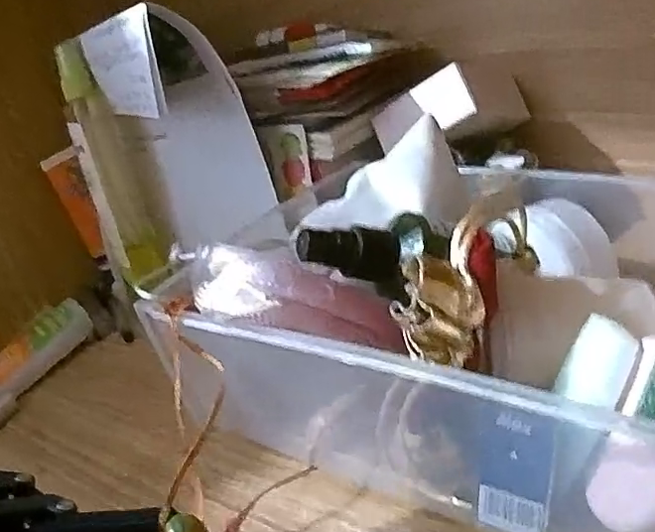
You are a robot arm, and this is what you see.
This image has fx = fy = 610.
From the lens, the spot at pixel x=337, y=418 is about 21.5 centimeters away.
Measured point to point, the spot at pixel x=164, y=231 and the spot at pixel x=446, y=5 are 26.3 centimeters apart.
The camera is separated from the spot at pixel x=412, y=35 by 41.8 centimeters.
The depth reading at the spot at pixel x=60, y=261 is 51.1 centimeters.
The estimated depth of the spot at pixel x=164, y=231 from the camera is 47.2 centimeters.
